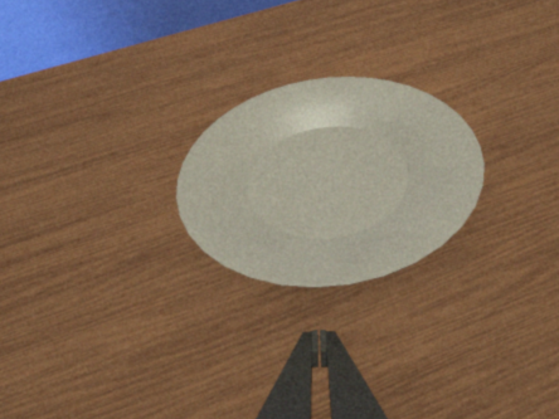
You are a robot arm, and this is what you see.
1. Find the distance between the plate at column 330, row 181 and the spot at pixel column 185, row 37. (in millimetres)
That's roughly 273 mm.
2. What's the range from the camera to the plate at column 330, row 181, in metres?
0.21 m, roughly.
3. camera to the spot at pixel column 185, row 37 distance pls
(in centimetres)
About 40 cm.
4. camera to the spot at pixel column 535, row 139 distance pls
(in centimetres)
I'd estimate 21 cm.
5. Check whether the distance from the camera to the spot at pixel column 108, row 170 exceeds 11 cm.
Yes
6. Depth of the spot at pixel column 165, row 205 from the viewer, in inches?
The depth is 9 in.
